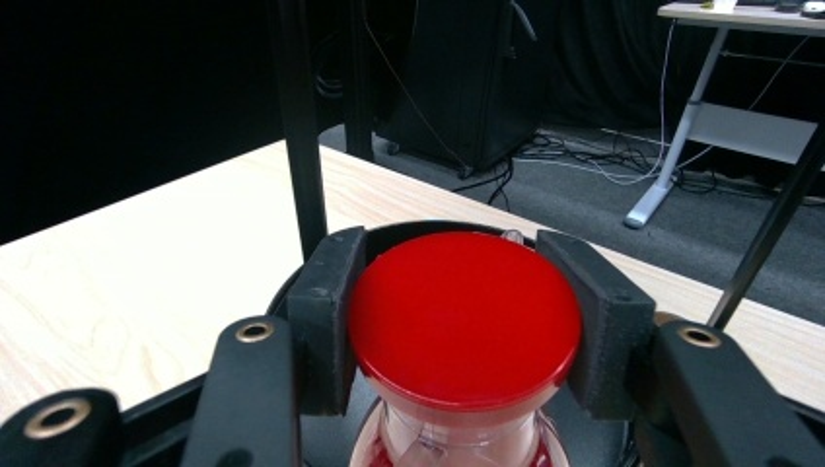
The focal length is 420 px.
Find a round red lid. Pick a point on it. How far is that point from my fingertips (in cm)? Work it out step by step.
Where the fingertips would meet: pixel (445, 257), depth ≈ 11.2 cm
Round red lid: pixel (466, 322), depth ≈ 7.3 cm
Ahead = object depth − fingertip depth = 7.3 − 11.2 = -3.9 cm
Right of the fingertips ≈ 0.0 cm
Down from the fingertips ≈ 0.9 cm
Total distance = √(ahead² + right² + down²) = √((-3.9)² + 0.0² + 0.9²) = 4.0 cm
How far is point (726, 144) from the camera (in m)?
1.575
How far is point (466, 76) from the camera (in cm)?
162.1
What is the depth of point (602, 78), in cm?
192.8
